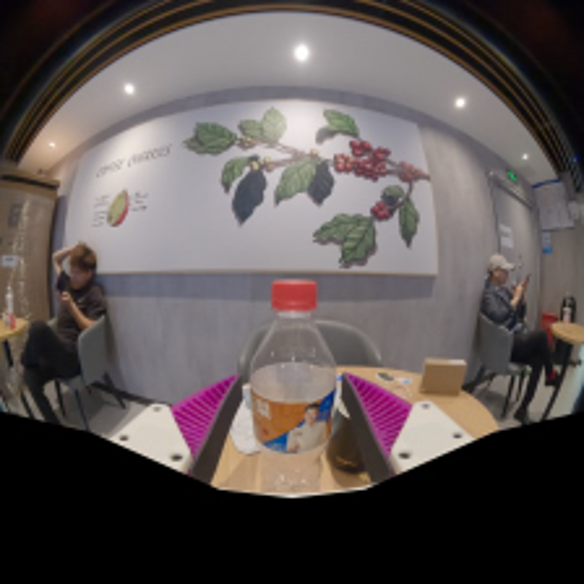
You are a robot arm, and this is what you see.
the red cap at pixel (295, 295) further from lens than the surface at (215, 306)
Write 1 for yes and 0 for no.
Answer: 0
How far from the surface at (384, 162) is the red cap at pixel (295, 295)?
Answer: around 1.49 m
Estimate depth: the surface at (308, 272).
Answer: around 1.27 m
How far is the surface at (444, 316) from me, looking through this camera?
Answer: around 1.37 m
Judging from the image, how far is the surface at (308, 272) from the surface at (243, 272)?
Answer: around 0.36 m
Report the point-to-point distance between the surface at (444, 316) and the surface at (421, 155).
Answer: around 1.19 m
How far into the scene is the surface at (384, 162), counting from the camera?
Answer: around 1.22 m
